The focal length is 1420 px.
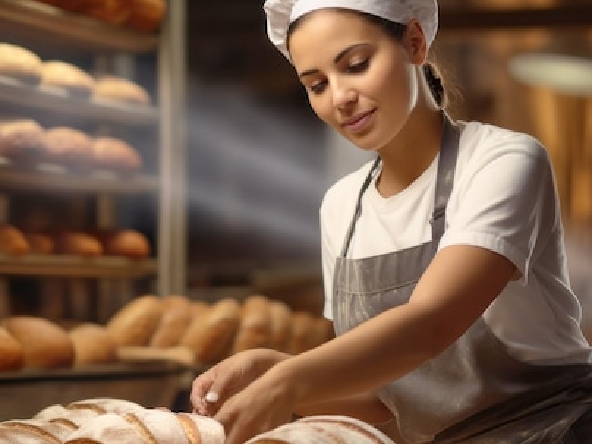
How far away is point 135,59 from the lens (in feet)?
15.0

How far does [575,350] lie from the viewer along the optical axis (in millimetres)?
2292

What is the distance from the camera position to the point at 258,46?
19.2 ft

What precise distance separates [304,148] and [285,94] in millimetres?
239

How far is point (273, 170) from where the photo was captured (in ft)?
19.7

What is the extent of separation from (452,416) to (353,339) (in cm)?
48

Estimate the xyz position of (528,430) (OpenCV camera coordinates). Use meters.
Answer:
(0.37, 0.33, 2.27)

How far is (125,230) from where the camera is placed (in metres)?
4.37

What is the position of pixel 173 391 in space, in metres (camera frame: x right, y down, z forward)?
(-0.36, 0.50, 4.15)

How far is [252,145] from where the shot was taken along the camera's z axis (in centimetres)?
601

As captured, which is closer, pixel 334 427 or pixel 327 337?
pixel 334 427

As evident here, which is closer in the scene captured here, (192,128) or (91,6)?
(91,6)

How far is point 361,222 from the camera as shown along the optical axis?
2.47 meters

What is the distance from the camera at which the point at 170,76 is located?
4511 mm

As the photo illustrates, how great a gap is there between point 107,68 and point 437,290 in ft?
9.18

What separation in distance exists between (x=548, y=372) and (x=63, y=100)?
2172 millimetres

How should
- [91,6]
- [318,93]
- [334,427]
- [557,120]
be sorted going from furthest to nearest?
[557,120]
[91,6]
[318,93]
[334,427]

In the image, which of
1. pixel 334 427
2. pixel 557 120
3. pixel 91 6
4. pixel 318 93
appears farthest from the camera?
pixel 557 120

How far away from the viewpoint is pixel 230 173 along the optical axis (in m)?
6.00

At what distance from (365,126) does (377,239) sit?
0.95 ft

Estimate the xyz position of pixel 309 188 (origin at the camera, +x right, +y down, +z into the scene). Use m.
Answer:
(0.06, -0.14, 5.88)

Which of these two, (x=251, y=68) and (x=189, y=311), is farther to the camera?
(x=251, y=68)

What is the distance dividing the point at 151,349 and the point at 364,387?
2400mm
